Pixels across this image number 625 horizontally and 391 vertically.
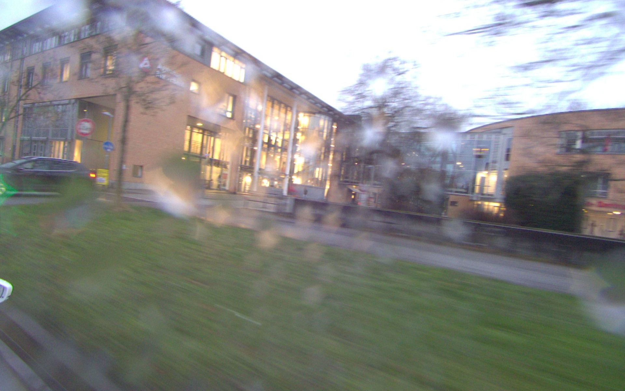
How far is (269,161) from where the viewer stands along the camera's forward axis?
2098 centimetres

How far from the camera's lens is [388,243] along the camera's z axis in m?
9.85

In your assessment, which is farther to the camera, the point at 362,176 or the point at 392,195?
the point at 362,176

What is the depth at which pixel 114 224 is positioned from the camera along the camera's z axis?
785cm

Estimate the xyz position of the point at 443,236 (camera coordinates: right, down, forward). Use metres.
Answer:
(4.52, 1.08, 11.20)

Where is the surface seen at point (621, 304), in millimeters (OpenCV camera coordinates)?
(4930, 1538, 5149)

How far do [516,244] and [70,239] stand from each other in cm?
1167

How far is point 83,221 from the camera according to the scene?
25.4 feet

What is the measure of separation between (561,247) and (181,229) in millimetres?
10770

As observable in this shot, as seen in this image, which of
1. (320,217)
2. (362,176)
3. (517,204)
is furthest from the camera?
(362,176)

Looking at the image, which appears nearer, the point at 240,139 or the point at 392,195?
the point at 392,195

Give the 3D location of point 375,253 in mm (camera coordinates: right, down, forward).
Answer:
(1485, 1144, 7730)

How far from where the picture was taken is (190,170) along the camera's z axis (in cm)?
3241

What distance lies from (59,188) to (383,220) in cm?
1123

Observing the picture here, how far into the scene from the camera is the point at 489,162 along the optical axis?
41341 mm

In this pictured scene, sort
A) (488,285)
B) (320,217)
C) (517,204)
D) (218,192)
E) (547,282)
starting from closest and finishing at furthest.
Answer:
1. (488,285)
2. (547,282)
3. (320,217)
4. (517,204)
5. (218,192)

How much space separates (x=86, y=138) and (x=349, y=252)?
381 inches

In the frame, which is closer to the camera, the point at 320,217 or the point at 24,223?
the point at 24,223

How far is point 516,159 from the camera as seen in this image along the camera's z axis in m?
38.5

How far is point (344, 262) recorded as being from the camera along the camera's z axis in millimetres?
6380

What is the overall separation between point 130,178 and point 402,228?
68.3ft

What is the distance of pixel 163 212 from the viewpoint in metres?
10.8

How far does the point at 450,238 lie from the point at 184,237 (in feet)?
28.2
